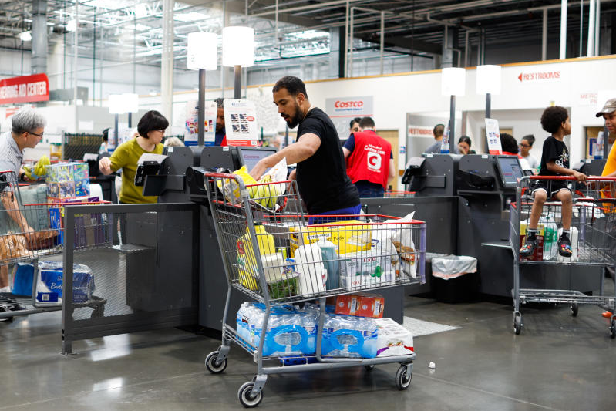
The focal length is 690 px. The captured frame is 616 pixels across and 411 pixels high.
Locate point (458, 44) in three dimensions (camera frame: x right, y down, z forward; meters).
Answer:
(4.40, -4.71, 20.35)

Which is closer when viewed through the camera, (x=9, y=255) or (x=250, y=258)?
(x=250, y=258)

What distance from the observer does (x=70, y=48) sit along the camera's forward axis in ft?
58.8

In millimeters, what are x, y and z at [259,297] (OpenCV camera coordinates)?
(-231, 437, 3293)

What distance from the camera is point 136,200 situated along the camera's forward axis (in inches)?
192

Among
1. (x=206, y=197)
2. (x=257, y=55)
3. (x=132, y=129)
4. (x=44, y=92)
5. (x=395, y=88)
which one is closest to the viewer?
(x=206, y=197)

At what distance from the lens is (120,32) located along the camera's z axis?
18.2m

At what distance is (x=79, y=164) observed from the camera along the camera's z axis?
4.61 metres

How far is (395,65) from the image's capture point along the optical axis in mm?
24215

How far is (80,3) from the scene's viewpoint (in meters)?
17.8

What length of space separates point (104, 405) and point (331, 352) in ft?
3.70

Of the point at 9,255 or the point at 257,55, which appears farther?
the point at 257,55

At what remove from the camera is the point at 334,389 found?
3577 mm

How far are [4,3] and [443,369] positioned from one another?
782 inches

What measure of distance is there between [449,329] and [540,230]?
102 cm

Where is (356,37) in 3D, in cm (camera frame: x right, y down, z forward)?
(150, -521, 2149)

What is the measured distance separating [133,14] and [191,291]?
15.0 metres

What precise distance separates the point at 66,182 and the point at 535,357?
3.24 m

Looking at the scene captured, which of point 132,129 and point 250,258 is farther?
point 132,129

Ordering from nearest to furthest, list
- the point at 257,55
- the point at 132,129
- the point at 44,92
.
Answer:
the point at 132,129 < the point at 44,92 < the point at 257,55

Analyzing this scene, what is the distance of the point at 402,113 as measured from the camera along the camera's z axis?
14.1m

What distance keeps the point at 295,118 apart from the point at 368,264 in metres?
0.85

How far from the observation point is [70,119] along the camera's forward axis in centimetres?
1693
